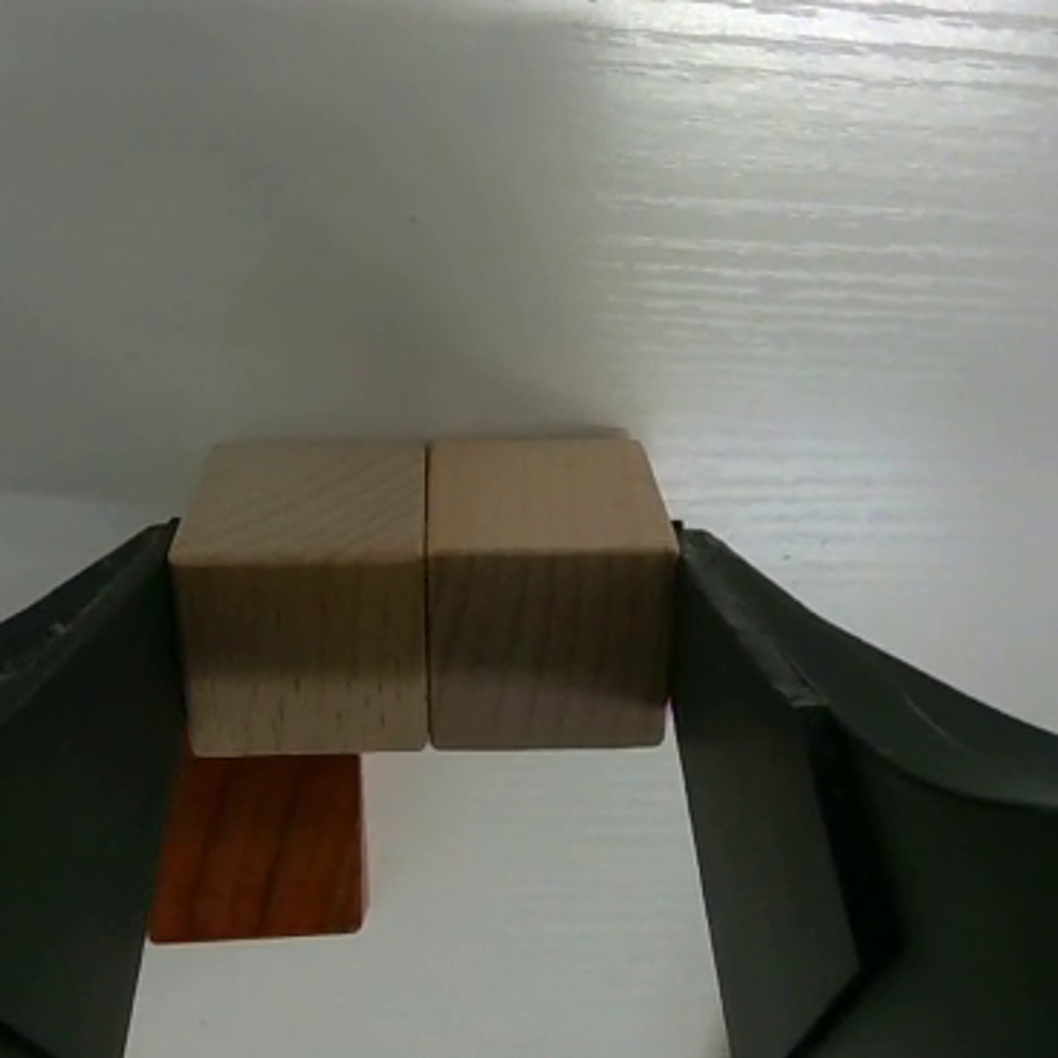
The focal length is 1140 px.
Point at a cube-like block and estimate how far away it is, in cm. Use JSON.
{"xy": [556, 550], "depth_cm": 13.0}
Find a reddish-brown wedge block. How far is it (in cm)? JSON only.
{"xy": [267, 831], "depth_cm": 16.3}
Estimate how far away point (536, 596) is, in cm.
13.2
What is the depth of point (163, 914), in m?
0.162
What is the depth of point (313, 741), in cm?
14.0
